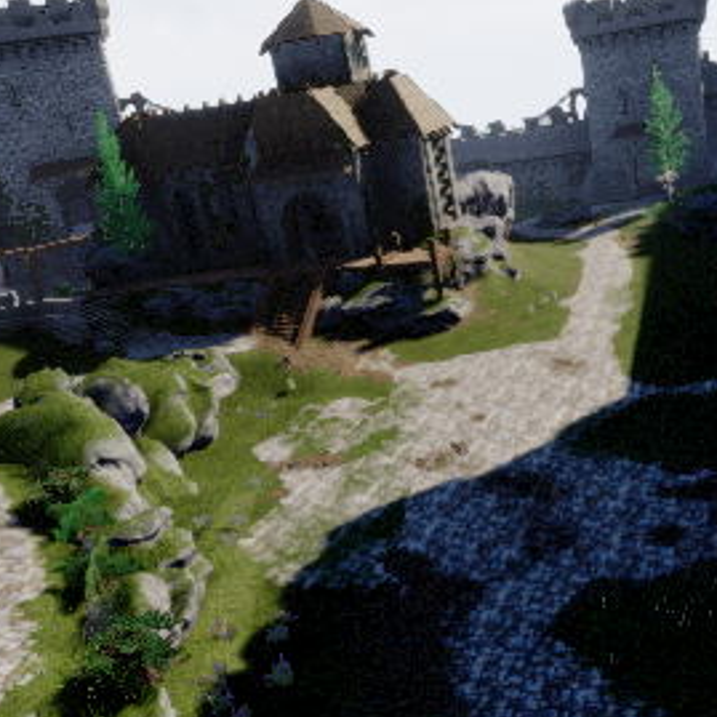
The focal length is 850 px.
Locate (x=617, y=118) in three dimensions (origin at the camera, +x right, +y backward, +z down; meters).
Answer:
(23.08, -72.75, -21.25)

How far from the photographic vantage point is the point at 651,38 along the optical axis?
228 ft

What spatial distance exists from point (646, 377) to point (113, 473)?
67.2ft

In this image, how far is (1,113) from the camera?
6621 cm

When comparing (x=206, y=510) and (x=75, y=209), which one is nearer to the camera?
(x=206, y=510)

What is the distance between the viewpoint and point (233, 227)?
53.1 m

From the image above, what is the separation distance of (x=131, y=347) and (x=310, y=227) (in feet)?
53.5

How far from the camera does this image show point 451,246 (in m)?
45.8

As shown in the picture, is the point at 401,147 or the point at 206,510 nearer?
the point at 206,510

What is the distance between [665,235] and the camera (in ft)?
187

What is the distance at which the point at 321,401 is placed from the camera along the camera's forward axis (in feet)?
125

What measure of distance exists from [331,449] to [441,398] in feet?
18.1

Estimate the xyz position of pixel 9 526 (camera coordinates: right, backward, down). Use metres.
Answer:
(-10.10, -26.91, 4.95)

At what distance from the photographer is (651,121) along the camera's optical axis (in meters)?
71.7

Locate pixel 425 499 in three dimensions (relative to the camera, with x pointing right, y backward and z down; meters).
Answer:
(2.30, -27.48, 4.53)

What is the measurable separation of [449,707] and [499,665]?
1663 mm

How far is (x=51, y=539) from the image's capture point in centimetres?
2571

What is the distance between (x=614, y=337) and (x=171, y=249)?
29.0 metres

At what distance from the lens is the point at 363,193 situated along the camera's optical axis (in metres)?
46.7

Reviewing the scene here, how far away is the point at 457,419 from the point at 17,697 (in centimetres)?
1848

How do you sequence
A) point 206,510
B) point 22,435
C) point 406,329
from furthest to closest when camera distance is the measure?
point 406,329
point 22,435
point 206,510

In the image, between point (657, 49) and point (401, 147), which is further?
point (657, 49)

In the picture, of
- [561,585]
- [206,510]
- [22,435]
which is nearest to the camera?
[561,585]
